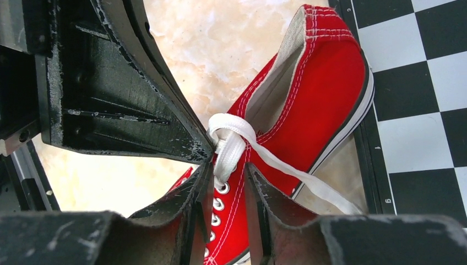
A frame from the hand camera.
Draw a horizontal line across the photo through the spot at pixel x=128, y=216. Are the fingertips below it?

no

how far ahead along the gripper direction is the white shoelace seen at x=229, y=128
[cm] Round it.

1

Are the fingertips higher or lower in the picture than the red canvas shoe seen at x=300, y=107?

lower

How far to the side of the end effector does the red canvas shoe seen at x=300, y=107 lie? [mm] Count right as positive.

44

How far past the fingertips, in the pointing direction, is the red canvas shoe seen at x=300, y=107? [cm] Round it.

2

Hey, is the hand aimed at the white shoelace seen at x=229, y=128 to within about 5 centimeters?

yes

